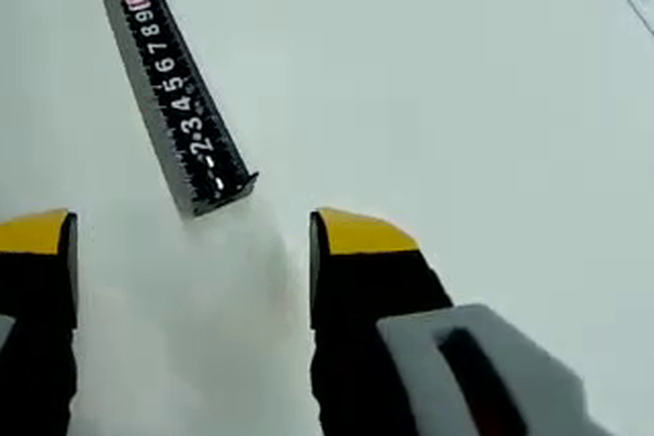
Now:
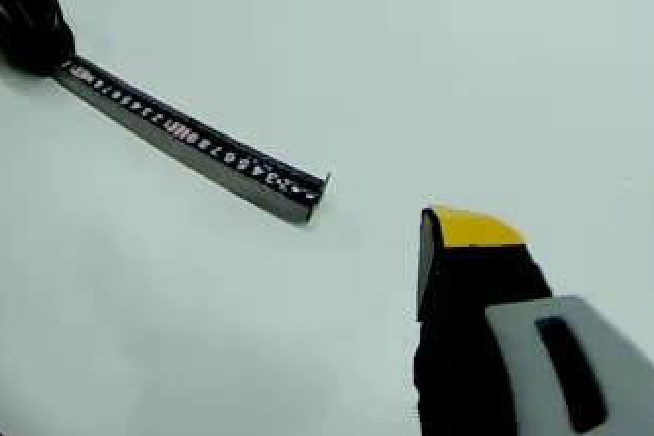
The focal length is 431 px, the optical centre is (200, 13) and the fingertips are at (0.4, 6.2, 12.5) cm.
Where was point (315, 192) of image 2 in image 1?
[231, 185]
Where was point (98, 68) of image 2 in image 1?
out of view
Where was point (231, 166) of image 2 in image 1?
[157, 79]
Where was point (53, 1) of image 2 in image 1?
out of view
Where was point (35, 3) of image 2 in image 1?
out of view
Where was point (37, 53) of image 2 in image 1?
out of view
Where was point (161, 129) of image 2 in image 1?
out of view
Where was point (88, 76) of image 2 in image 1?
out of view
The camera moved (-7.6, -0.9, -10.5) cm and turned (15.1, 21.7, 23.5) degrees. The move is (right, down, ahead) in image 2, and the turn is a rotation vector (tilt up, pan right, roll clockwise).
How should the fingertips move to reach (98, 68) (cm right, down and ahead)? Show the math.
Match in image 1: out of view, so can't triangulate
Depth by eye ≈ 33.0 cm
Right of the camera = (x - centre x) · depth / focal length = (98 - 200) · 33.0 / 431 = -7.8 cm
Down from the camera = (y - centre y) · depth / focal length = (68 - 13) · 33.0 / 431 = 4.2 cm
From the fingertips = (right, down, depth) - fingertips = (-7.8, 4.2, 33.0) - (0.4, 6.2, 12.5) = (-8.2, -2.0, 20.5) cm
Between the fingers? no
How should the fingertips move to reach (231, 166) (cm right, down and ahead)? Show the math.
Match in image 1: (157, 79)
Lens distortion: small
With the camera's turn undone = (157, 79) rotated by (-15.1, -21.7, -23.5) degrees = (33, 268)
Disparity in x = 33 - 231 = -198 px
Pixels from centre = 33 - 200 = -167 px
Depth = (focal length · move right - pixels from centre · move ahead) / disparity = (431 · (-7.6) - (-167) · (-10.5)) / (-198) = (-3275.6 - 1753.5) / (-198) = -5029.1 / (-198) = 25.4 cm
Right of the camera ≈ 1.9 cm
Down from the camera ≈ 9.4 cm
From the fingertips = (right, down, depth) - fingertips = (1.9, 9.4, 25.4) - (0.4, 6.2, 12.5) = (1.5, 3.2, 12.9) cm
Between the fingers? no
